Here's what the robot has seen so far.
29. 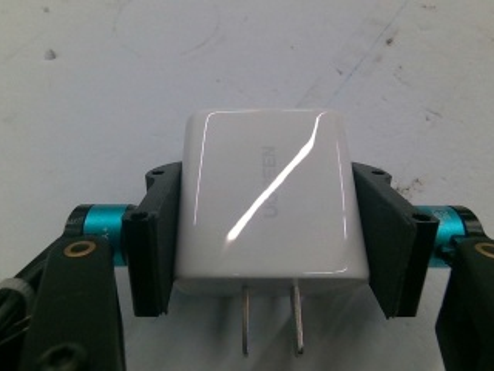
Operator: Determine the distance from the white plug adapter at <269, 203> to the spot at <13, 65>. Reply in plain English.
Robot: In the real scene, the white plug adapter at <269, 203> and the spot at <13, 65> are separated by 14 cm, point to point.
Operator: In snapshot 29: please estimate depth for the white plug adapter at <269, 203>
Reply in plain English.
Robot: The camera depth at the white plug adapter at <269, 203> is 8 cm.
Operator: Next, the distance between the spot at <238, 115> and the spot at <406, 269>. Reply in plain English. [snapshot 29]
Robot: The segment joining the spot at <238, 115> and the spot at <406, 269> has a length of 5 cm.
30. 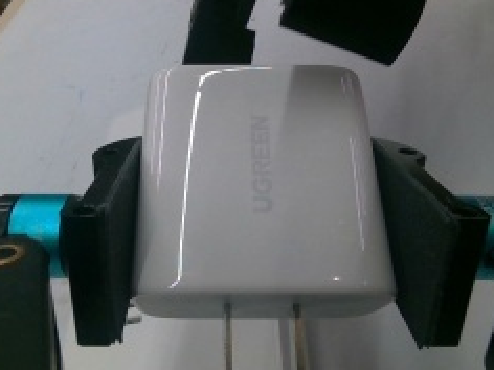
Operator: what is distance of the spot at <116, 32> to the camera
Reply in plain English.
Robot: The estimated depth of the spot at <116, 32> from the camera is 37 cm.
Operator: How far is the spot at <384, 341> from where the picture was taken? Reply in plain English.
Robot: Relative to the camera, the spot at <384, 341> sits at a depth of 16 cm.
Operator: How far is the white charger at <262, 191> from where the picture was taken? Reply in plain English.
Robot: Along the camera's viewing axis, the white charger at <262, 191> is 8 cm out.
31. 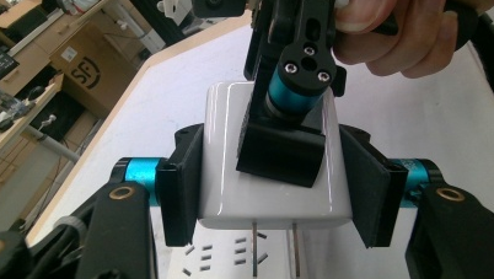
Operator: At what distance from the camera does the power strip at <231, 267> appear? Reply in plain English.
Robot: The range from the camera to the power strip at <231, 267> is 16 cm.
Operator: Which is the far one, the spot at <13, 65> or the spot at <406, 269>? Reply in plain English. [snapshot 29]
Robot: Of the spot at <13, 65> and the spot at <406, 269>, the more distant from the viewpoint is the spot at <13, 65>.
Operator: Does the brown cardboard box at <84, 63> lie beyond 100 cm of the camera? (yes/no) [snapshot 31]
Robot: yes
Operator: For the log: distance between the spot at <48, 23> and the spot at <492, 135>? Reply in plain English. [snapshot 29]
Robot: The distance separating the spot at <48, 23> and the spot at <492, 135> is roughly 20 cm.
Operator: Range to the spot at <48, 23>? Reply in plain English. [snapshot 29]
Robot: The distance between the lens and the spot at <48, 23> is 16 cm.
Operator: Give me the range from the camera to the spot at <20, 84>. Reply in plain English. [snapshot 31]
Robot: From where the picture was taken, the spot at <20, 84> is about 200 cm away.
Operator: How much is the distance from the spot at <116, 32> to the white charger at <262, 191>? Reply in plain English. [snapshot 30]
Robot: The spot at <116, 32> and the white charger at <262, 191> are 34 cm apart.
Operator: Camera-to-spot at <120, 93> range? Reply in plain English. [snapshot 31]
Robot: The range from the camera to the spot at <120, 93> is 251 cm.
